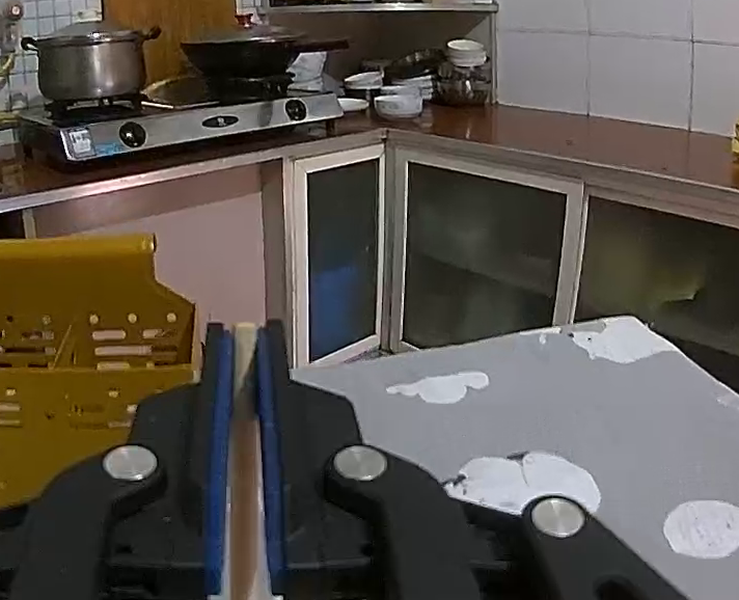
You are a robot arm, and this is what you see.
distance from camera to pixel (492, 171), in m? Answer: The camera is 1.396m from pixel (492, 171).
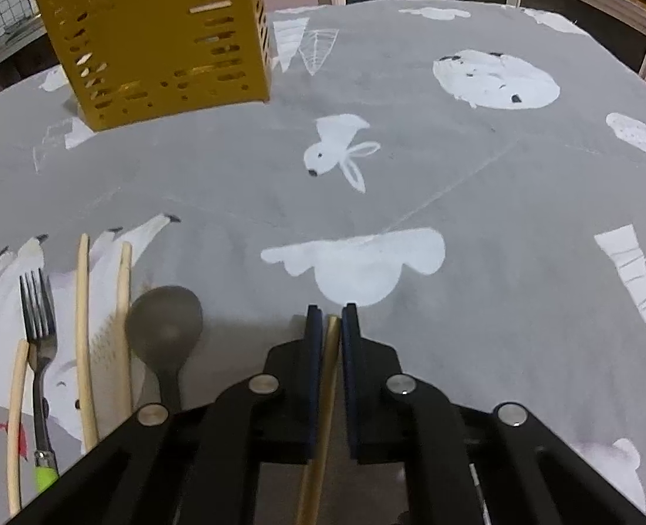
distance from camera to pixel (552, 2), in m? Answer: The camera is 0.728m from pixel (552, 2).
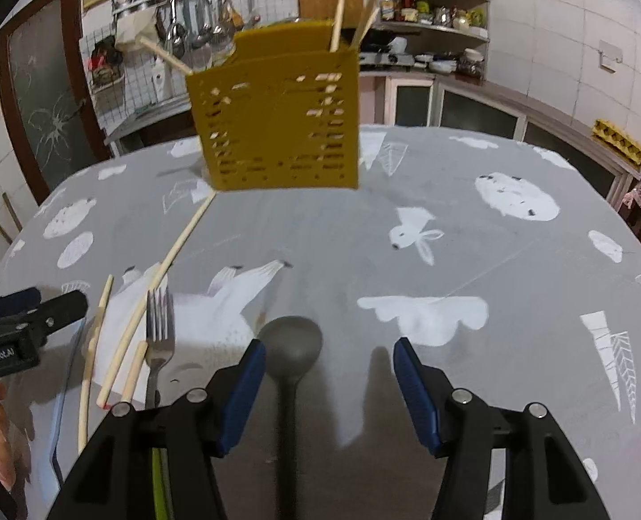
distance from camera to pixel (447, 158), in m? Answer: The camera is 0.291m from pixel (447, 158).
